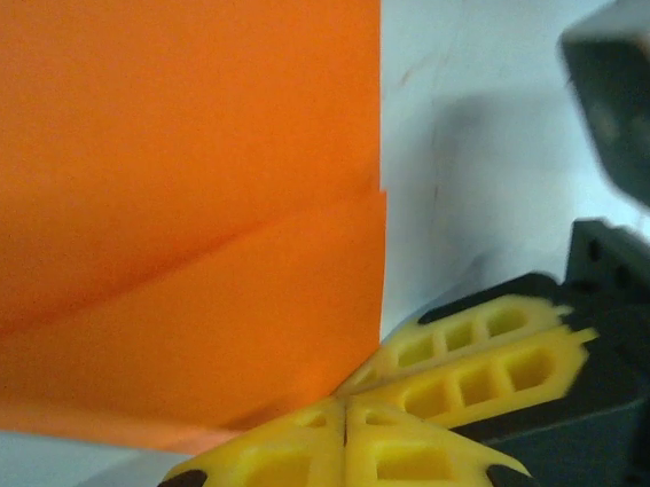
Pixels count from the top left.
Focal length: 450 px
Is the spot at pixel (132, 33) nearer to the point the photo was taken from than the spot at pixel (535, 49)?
yes
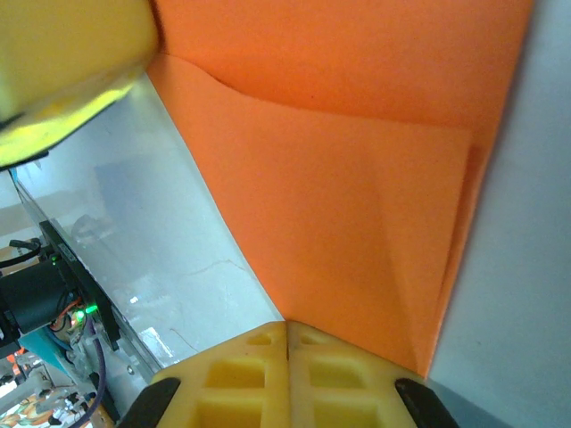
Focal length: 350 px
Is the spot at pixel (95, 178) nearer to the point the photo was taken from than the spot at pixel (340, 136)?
no
